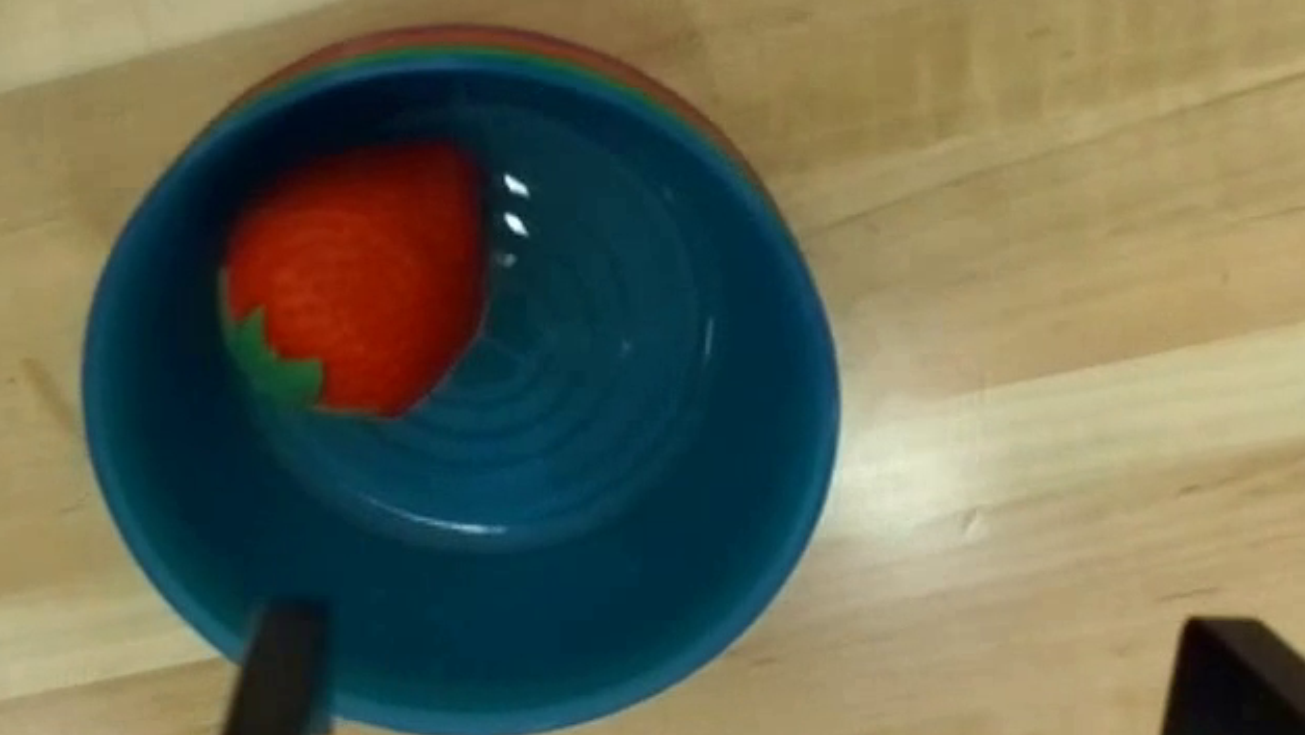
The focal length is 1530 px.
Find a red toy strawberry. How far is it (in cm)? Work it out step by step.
Position in the image: (361, 282)
Edges: (221, 279), (485, 279)
Apparent size = 485 - 221 = 264 px
Actual size ≈ 4.7 cm
Distance from the camera = focal length · actual size / apparent size = 1530 · 4.7 / 264 = 27.2 cm
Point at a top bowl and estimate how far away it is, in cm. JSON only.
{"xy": [581, 638], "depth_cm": 28.6}
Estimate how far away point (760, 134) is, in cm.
28.9
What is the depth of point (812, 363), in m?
0.24
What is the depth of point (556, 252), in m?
0.29
